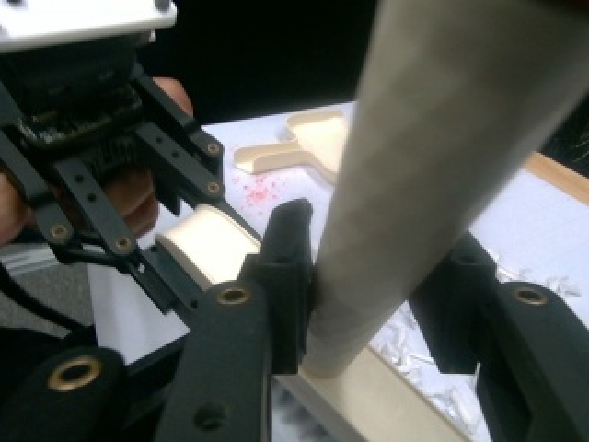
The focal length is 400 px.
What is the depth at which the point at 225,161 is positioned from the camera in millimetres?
482

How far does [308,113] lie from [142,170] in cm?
37.7

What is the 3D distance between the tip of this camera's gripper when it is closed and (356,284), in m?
0.04

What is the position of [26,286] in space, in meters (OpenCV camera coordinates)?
(-0.751, 0.184, 1.182)

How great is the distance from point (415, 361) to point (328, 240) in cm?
22.8

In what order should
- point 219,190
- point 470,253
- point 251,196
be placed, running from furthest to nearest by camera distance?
point 251,196 → point 219,190 → point 470,253

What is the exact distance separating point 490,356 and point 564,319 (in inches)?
0.58

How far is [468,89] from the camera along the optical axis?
3.9 cm

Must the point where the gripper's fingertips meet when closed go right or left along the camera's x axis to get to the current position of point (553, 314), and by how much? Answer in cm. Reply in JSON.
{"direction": "right", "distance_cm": 2.5}

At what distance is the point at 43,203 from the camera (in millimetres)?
159

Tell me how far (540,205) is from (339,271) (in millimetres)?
434

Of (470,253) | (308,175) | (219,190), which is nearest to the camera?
(470,253)

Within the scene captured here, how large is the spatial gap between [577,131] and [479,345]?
197.8 centimetres

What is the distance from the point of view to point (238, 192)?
1.419 feet

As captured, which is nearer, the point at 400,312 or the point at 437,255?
the point at 437,255

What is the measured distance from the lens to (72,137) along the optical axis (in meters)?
0.17

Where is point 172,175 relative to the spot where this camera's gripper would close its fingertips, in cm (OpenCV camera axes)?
(-7.3, -2.7, 7.6)

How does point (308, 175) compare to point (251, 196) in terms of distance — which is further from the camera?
point (308, 175)

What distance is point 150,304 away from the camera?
1.025 feet

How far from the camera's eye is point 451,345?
0.259ft

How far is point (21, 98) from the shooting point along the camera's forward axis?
0.16 metres

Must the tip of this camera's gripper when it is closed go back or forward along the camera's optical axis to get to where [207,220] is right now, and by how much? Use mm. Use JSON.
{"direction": "forward", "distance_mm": 52}

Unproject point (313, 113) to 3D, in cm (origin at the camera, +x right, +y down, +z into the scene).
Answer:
(2.8, -15.0, 55.6)

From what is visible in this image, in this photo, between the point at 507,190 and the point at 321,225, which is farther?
the point at 507,190

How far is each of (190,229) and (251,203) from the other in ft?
0.86

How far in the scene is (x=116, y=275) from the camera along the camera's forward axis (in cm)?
33.6

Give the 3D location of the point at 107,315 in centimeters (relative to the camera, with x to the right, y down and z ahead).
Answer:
(-13.7, 7.0, 30.5)
